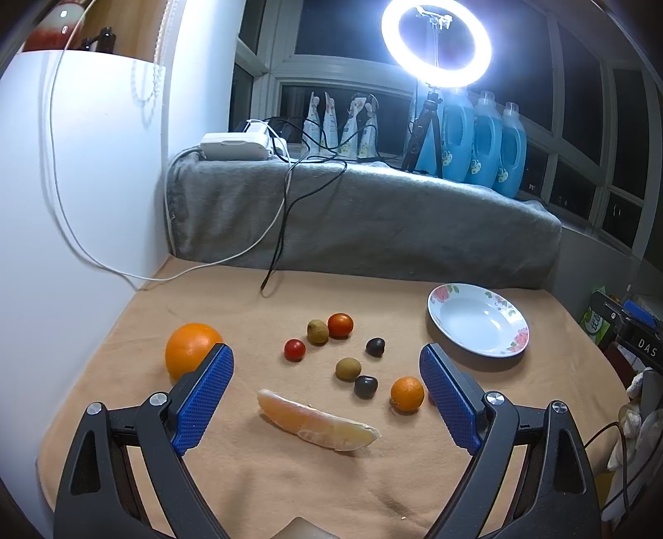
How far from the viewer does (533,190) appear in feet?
3.545

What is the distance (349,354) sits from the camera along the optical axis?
30.1cm

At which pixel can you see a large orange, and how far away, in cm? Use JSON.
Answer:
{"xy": [189, 349], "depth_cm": 21.4}

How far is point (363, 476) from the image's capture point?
0.545 ft

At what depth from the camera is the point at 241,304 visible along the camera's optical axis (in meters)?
0.360

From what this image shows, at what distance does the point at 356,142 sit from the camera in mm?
789

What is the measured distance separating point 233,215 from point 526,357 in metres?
0.528

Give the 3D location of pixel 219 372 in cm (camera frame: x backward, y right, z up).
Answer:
(-9.7, -4.6, -4.1)

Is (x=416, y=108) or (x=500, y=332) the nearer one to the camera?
(x=500, y=332)

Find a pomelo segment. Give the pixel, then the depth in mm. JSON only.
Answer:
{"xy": [316, 419], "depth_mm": 189}

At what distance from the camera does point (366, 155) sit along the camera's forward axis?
79.6 cm

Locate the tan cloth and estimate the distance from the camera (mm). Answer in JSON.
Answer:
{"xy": [257, 476], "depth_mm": 158}

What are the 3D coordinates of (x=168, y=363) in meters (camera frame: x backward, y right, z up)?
(-0.207, -0.156, -0.087)

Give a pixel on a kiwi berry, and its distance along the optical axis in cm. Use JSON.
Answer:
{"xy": [318, 331], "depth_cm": 30.4}

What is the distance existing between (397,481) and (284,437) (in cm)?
11.0

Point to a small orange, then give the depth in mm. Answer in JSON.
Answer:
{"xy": [407, 393], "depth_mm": 221}

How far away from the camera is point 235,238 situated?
0.431m

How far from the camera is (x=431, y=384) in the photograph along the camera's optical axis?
0.095 metres

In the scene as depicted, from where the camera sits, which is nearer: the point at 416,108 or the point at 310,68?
the point at 416,108

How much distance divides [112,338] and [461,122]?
876mm

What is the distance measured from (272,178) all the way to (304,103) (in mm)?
847

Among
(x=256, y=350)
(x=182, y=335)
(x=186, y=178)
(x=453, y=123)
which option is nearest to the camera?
(x=182, y=335)

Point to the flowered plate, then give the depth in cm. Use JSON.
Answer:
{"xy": [514, 344], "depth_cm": 28.7}
